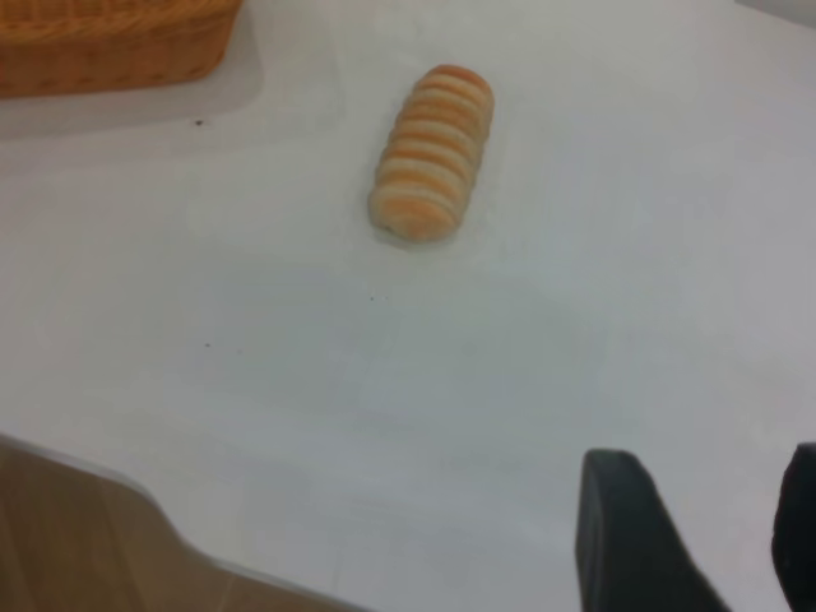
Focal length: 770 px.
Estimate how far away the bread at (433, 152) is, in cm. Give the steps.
Real span ≈ 6.3 cm
Endpoints: (389, 139), (478, 167)
Apparent span = sqrt((478 - 389)^2 + (167 - 139)^2) = 93 px
Depth = focal length * real span / apparent span = 770 * 6.3 / 93 = 52.2 cm
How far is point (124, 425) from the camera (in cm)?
42.9
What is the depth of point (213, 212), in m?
0.508
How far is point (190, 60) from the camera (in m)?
0.530
